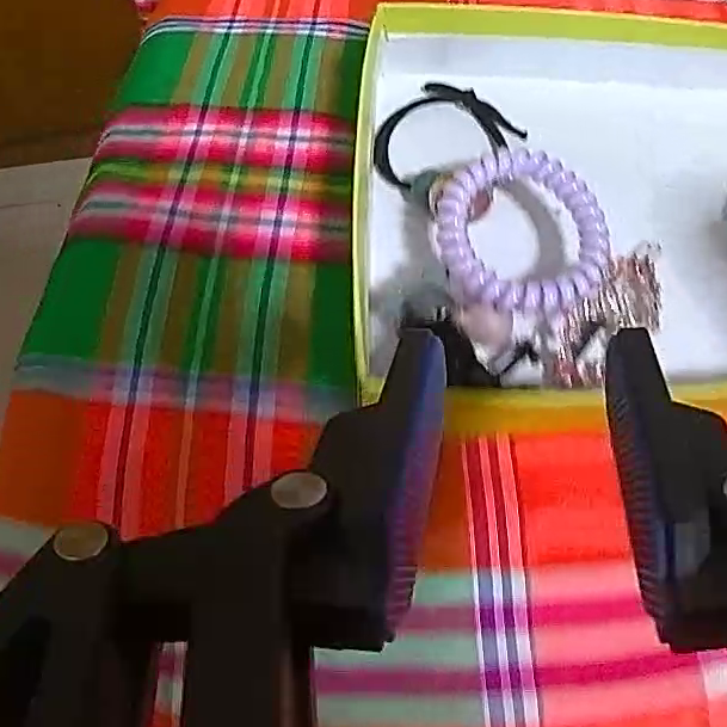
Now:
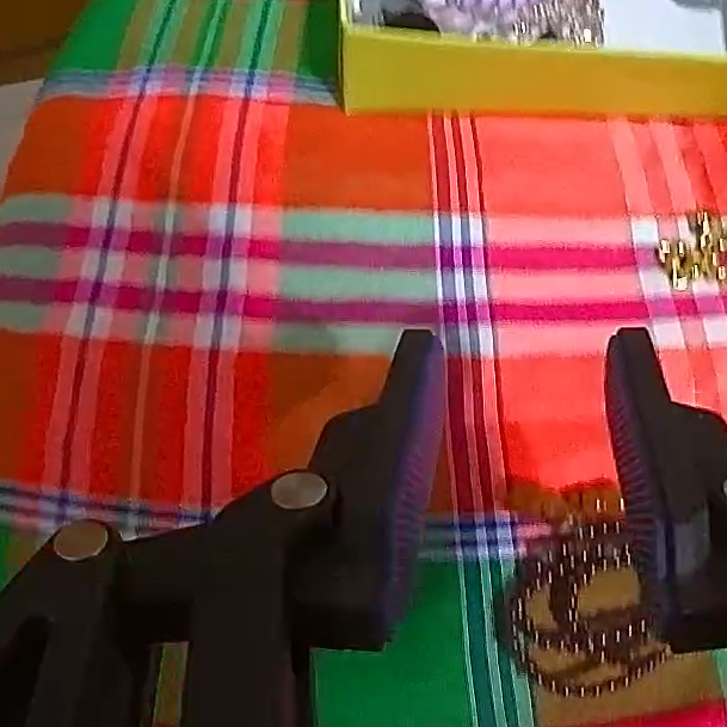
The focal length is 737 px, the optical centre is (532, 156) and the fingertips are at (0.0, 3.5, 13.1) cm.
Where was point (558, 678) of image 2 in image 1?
out of view
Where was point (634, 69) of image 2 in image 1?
[698, 400]
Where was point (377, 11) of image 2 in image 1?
[400, 309]
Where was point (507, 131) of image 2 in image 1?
[550, 455]
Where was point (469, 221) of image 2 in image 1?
[511, 577]
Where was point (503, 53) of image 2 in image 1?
[551, 406]
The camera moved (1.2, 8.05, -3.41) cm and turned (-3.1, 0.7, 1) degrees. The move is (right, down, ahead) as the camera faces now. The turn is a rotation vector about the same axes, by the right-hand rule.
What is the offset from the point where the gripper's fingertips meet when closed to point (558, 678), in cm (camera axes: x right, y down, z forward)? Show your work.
Match in image 1: out of view, so can't triangulate
Estimated depth ~ 13.3 cm
Right of the camera ~ 0.6 cm
Down from the camera ~ 11.6 cm
Offset = (right, down, depth) - fingertips = (0.6, 11.6, 13.3) - (0.0, 3.5, 13.1) = (0.6, 8.1, 0.2) cm
If I closed now, would that point be between the fingertips? no
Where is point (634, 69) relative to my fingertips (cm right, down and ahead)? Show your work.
Match in image 1: (698, 400)
Lens distortion: large, but it mostly cancels out here
Corrected for the turn = (698, 400) rotated by (3.1, -0.7, -1) degrees = (690, 353)
Parallax in y = 353 - 69 = 284 px
Pixels from centre = 353 - 156 = 197 px
Depth = (focal length * move down - pixels from centre * move ahead) / parallax = (737 * 8.05 - 197 * (-3.41)) / 284 = (5932.85 - (-671.77)) / 284 = 6604.62 / 284 = 23.3 cm
Right of the camera = (x - centre x) * depth / focal length = (634 - 532) * 23.3 / 737 = 3.2 cm
Down from the camera = (y - centre y) * depth / focal length = (69 - 156) * 23.3 / 737 = -2.8 cm
Offset = (right, down, depth) - fingertips = (3.2, -2.8, 23.3) - (0.0, 3.5, 13.1) = (3.2, -6.3, 10.2) cm
If I closed now, would that point be between the fingertips? no
